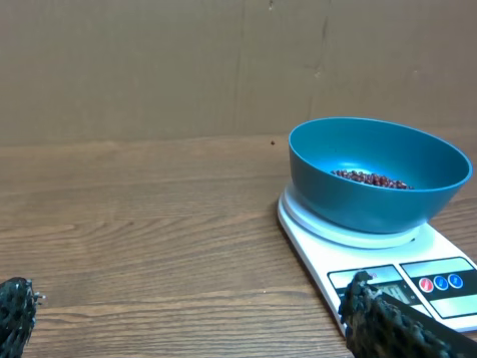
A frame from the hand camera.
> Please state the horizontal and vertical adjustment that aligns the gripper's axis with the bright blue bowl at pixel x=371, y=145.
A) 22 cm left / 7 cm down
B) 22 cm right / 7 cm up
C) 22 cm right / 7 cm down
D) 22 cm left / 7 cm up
C
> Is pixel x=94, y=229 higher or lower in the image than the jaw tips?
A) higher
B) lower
A
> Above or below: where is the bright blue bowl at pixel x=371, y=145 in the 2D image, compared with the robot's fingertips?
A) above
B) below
A
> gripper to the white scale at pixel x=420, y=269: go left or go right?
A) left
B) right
B
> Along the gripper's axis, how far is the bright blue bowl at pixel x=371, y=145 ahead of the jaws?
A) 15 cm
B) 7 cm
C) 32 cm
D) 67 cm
C
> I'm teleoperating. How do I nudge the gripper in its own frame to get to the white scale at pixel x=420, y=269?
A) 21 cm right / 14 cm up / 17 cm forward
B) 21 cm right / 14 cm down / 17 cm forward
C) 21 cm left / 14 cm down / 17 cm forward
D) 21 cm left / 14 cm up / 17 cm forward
B
